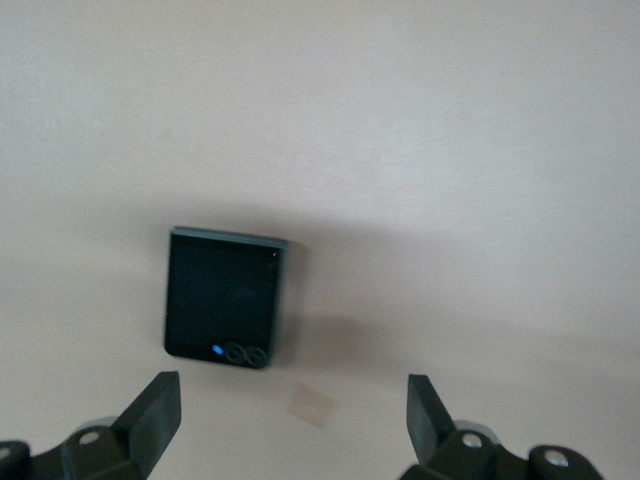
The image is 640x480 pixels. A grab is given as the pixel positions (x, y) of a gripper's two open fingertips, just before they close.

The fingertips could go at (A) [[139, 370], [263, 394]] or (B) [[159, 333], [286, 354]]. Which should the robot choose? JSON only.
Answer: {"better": "B", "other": "misses"}

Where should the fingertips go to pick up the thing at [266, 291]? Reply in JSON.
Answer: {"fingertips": [[160, 288], [295, 305]]}

